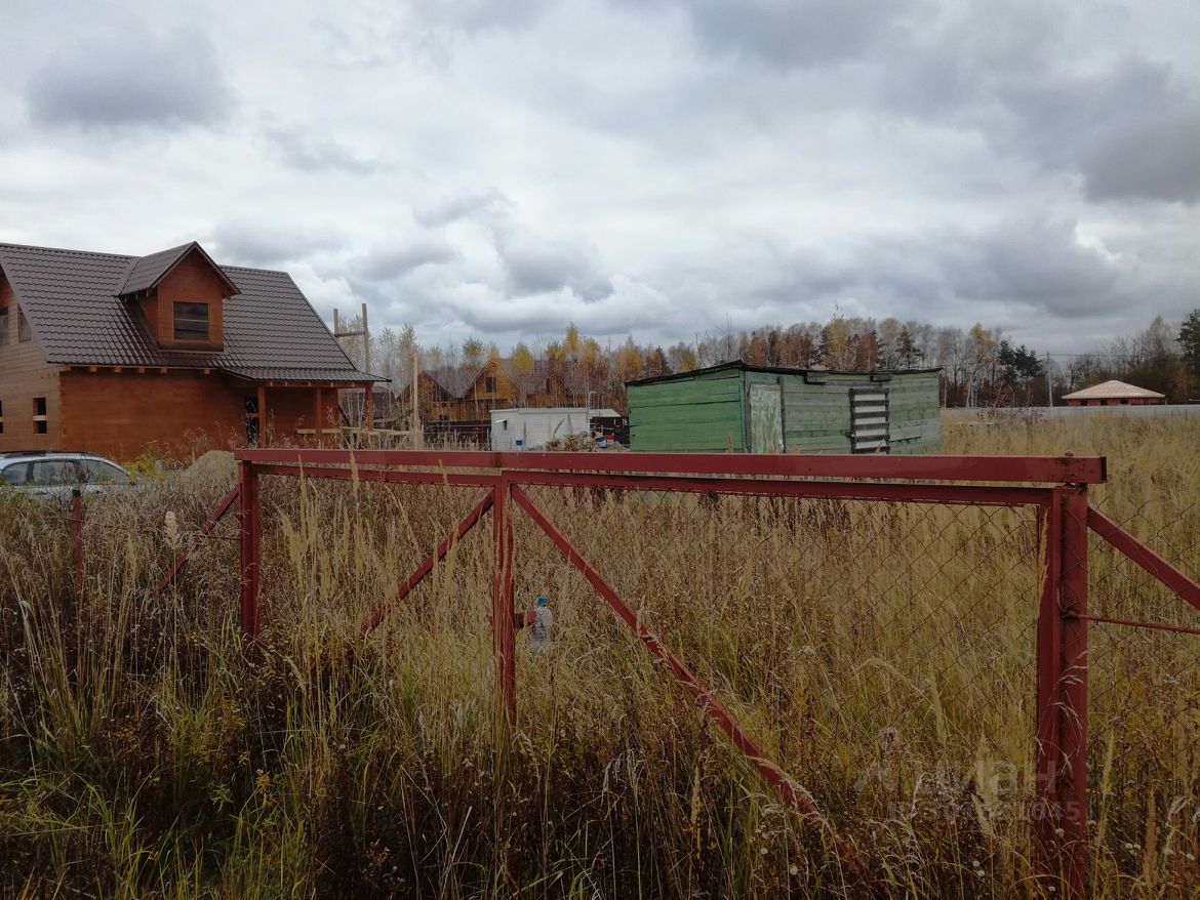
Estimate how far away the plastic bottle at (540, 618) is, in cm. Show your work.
Edges: (545, 596), (538, 648)
Real size ≈ 19.7 cm
Apparent size = √((545 - 538)² + (648 - 596)²) = 52 px
Focal length ≈ 820 px
Distance from the camera = focal length · real size / apparent size = 820 · 19.7 / 52 = 310.7 cm
